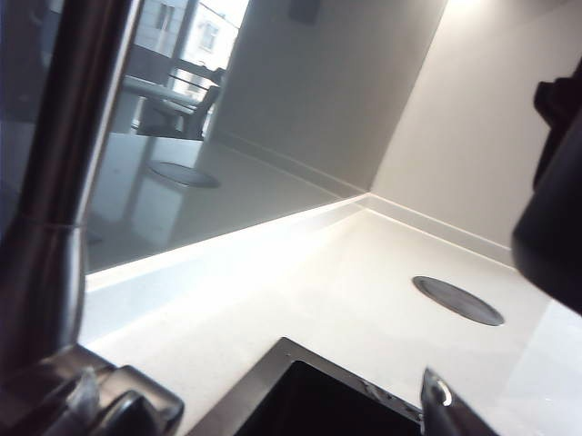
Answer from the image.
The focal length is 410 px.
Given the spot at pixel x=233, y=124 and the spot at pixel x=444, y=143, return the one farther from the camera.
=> The spot at pixel x=444, y=143, by depth.
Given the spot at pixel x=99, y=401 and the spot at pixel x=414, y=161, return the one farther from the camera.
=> The spot at pixel x=414, y=161, by depth.
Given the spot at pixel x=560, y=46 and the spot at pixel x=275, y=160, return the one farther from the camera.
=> The spot at pixel x=560, y=46, by depth.
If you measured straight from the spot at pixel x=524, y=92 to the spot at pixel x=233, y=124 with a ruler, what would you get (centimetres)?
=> About 95.6 cm apart.
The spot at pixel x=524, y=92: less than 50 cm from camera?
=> No.
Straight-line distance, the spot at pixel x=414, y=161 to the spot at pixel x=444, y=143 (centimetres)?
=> About 9.3 cm, straight-line.
